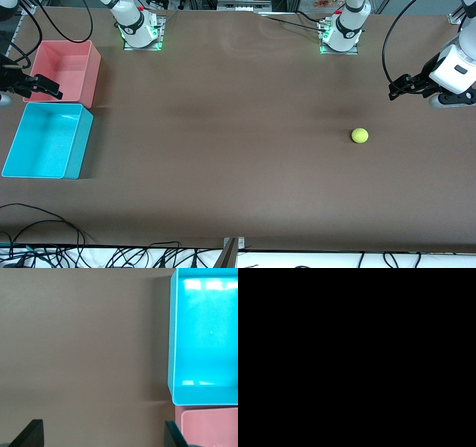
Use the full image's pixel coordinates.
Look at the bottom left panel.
Ranking the surface at column 76, row 443 and the blue bin at column 213, row 395 by depth, the farther comes out as the surface at column 76, row 443.
The surface at column 231, row 341 is at a depth of 54.7 centimetres.
Looking through the camera, the surface at column 75, row 359 is about 55.6 centimetres away.
From where the picture was taken, the surface at column 150, row 313 is about 52.9 centimetres away.
Seen from the camera, the surface at column 65, row 301 lies at a depth of 52.6 centimetres.
Looking through the camera, the surface at column 164, row 369 is about 55.9 centimetres away.
The distance from the camera to the surface at column 235, row 295 is 52.3 centimetres.
